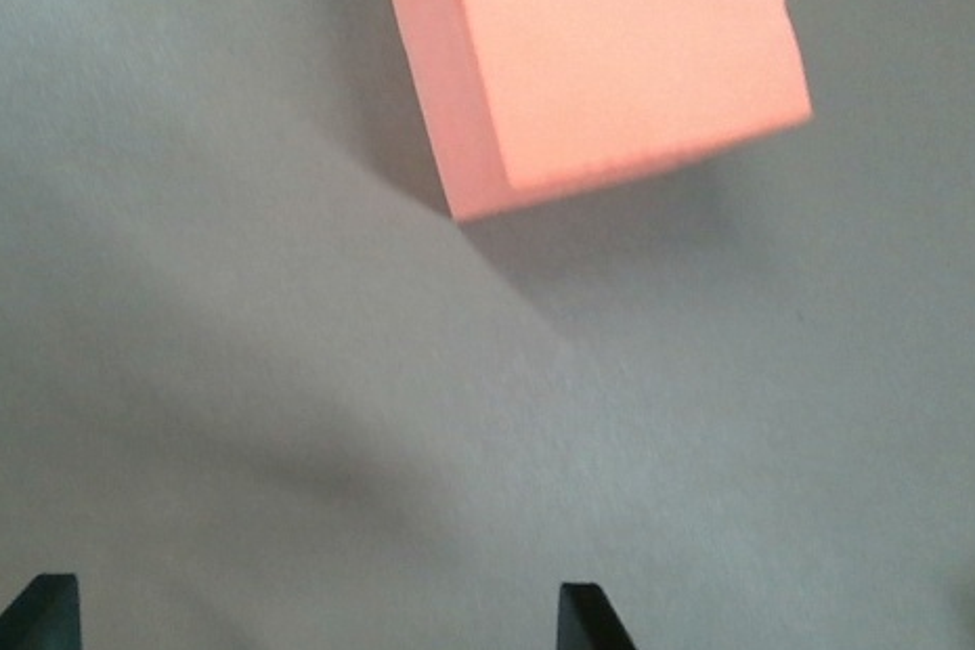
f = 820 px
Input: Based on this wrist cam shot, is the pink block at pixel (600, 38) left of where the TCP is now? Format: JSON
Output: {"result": false}
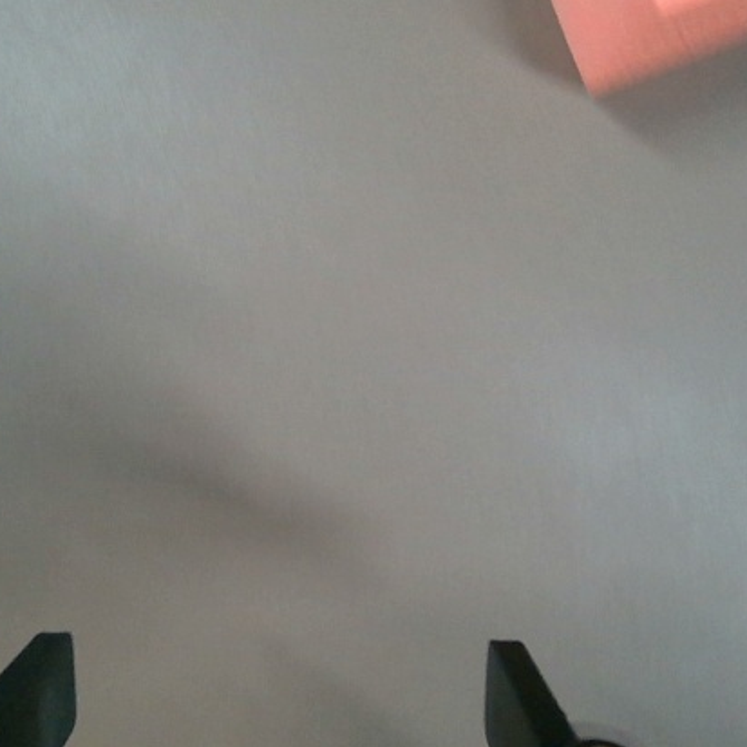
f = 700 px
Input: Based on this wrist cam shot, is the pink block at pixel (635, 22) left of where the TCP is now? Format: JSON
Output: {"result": false}
